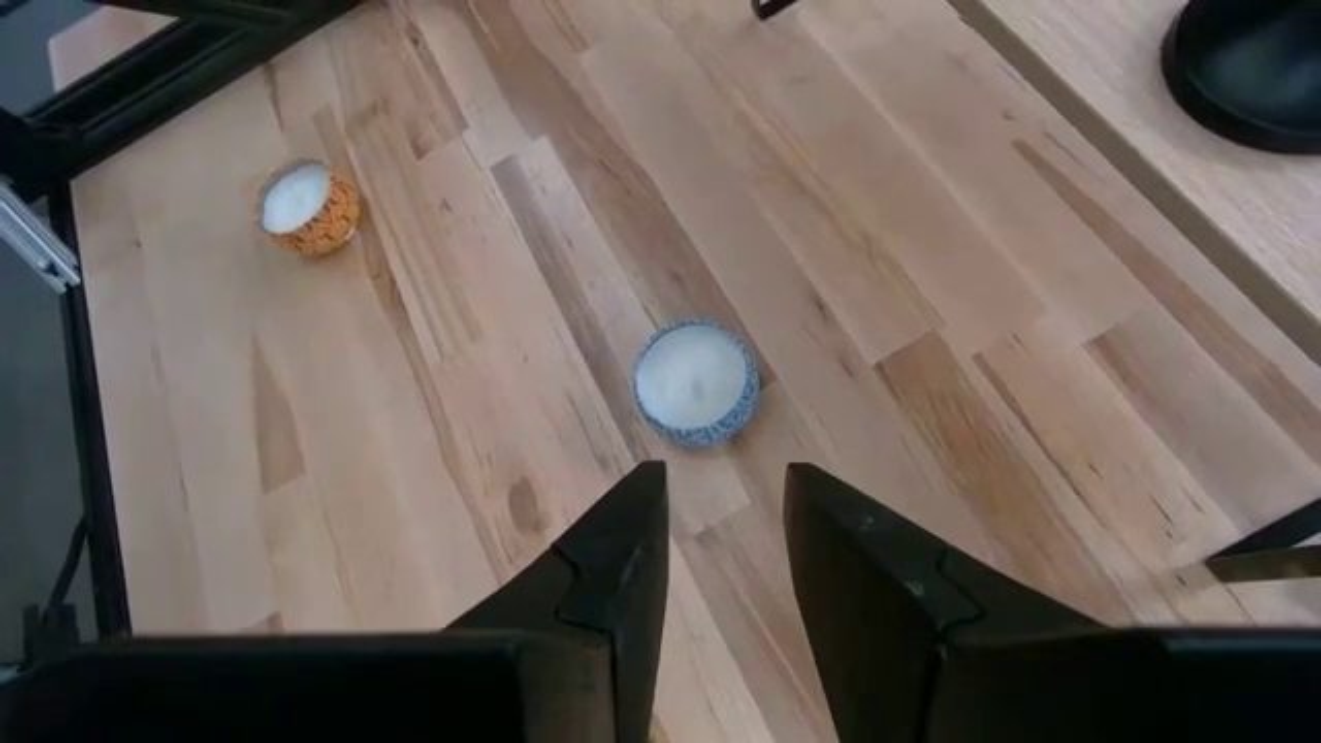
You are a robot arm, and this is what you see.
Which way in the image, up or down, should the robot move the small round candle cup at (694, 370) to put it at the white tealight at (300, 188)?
up
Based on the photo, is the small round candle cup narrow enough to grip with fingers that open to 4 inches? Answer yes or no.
yes
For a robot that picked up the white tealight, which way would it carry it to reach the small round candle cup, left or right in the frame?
right
